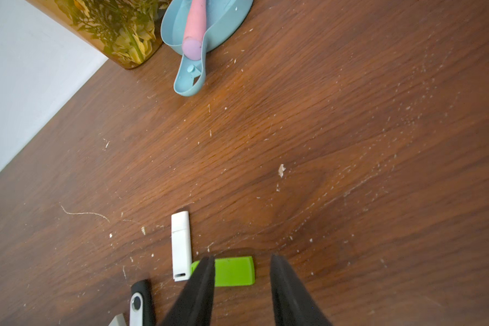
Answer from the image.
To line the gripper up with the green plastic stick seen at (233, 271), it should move 0.2cm to the left and 5.0cm down.
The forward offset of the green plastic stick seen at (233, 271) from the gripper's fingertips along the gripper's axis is 3.3cm.
